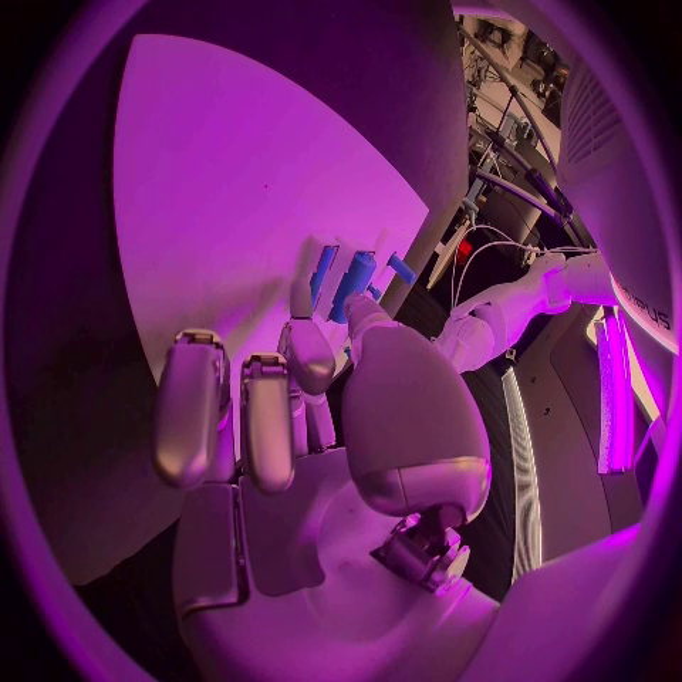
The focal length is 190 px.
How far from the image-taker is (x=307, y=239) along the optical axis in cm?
12.3

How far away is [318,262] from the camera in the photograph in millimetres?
147

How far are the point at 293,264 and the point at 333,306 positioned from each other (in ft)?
0.194

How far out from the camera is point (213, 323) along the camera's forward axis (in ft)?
0.327

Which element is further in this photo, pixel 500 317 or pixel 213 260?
pixel 500 317

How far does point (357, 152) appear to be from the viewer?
0.105 meters

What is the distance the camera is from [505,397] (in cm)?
201.5

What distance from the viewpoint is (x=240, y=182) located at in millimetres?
67

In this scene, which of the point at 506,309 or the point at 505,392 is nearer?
the point at 506,309

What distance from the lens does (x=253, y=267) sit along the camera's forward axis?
102 millimetres

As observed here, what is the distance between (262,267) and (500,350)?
42.9cm

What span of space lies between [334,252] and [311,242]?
19 mm

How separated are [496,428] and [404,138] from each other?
229.8 cm

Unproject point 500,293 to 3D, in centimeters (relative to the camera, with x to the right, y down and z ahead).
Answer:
(35.3, -8.0, 31.8)

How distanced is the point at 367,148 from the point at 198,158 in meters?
0.108

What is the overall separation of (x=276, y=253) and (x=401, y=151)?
0.454 feet

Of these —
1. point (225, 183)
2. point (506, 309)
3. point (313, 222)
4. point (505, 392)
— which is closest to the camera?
point (225, 183)

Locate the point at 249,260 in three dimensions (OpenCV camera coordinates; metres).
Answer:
(-0.049, -0.035, 0.097)

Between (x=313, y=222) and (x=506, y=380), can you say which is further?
(x=506, y=380)

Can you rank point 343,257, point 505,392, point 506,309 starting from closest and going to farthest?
point 343,257
point 506,309
point 505,392

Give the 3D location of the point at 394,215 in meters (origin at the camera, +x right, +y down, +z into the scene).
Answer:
(0.067, -0.117, 0.200)

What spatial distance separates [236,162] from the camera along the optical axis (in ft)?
0.198

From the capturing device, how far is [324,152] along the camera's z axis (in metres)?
0.089
